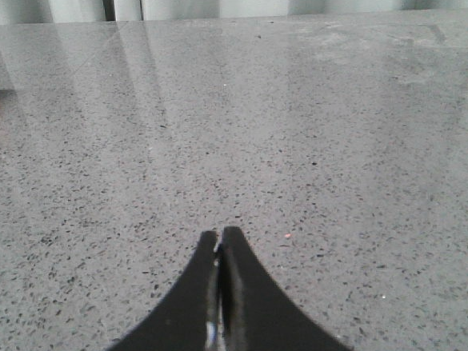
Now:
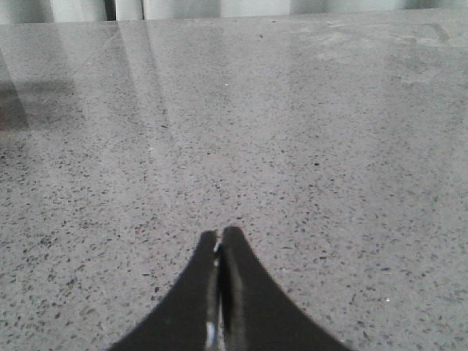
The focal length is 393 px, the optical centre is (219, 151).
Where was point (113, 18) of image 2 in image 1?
[112, 19]
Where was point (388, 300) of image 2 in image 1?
[384, 297]
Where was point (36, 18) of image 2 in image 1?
[35, 19]
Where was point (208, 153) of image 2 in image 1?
[207, 153]
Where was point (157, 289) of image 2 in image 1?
[156, 287]
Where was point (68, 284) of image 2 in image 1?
[68, 281]
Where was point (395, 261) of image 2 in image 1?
[391, 259]
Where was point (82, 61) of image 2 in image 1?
[82, 62]
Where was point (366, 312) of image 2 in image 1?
[362, 308]
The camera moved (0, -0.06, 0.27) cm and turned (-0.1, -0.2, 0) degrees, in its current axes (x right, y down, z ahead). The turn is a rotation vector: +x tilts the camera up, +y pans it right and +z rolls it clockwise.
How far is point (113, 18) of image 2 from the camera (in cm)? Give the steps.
Same point in image 1: (112, 19)
Lens distortion: small
Corrected for the turn = (112, 19) rotated by (0.1, 0.2, 0) degrees = (113, 18)
Parallax in x = 113 - 113 = 0 px, too small to triangulate
Estimated depth ≈ 64.6 cm
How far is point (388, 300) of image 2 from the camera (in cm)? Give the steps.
Same point in image 1: (384, 297)
Lens distortion: small
Corrected for the turn = (384, 297) rotated by (0.1, 0.2, 0) degrees = (386, 296)
Parallax in y = 296 - 300 = -4 px, too small to triangulate
Estimated depth ≈ 17.4 cm
